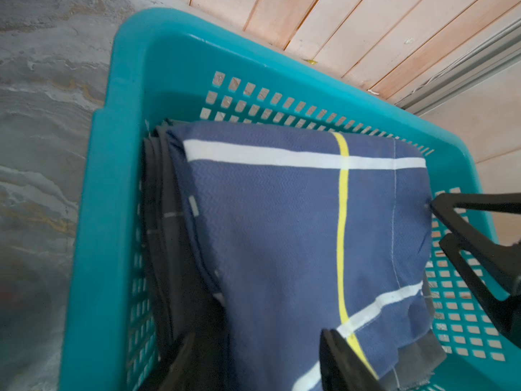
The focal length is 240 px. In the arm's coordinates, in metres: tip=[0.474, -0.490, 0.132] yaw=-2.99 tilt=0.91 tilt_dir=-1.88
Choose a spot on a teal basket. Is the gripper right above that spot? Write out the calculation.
Teal basket: pixel (189, 72)
Spot straight below the gripper: (186, 311)
Offset right in the image ≈ -0.034 m
Offset up in the image ≈ 0.120 m
Image right, in the arm's axes = (cos(yaw), sin(yaw)) = (cos(-2.99), sin(-2.99)) = (-0.989, -0.151)
Image up, in the arm's axes = (-sin(yaw), cos(yaw)) = (0.151, -0.989)
Move = offset right × image right + offset up × image up = -0.034 × (-0.989, -0.151) + 0.120 × (0.151, -0.989) = (0.052, -0.114) m
Goal = tip + move = (0.474, -0.490) + (0.052, -0.114) = (0.526, -0.604) m
Length of the move = √(0.052² + (-0.114)²) = 0.125 m
Lined up (within 0.02 m)? 0.125 ≥ 0.02, so no
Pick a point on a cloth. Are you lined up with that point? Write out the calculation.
Cloth: pixel (306, 210)
Spot straight below the gripper: (186, 311)
Offset right in the image ≈ 0.038 m
Offset up in the image ≈ 0.056 m
Image right, in the arm's axes = (cos(yaw), sin(yaw)) = (cos(-2.99), sin(-2.99)) = (-0.989, -0.151)
Image up, in the arm's axes = (-sin(yaw), cos(yaw)) = (0.151, -0.989)
Move = offset right × image right + offset up × image up = 0.038 × (-0.989, -0.151) + 0.056 × (0.151, -0.989) = (-0.029, -0.061) m
Goal = tip + move = (0.474, -0.490) + (-0.029, -0.061) = (0.445, -0.551) m
Length of the move = √((-0.029)² + (-0.061)²) = 0.068 m
Lined up (within 0.02 m)? 0.068 ≥ 0.02, so no
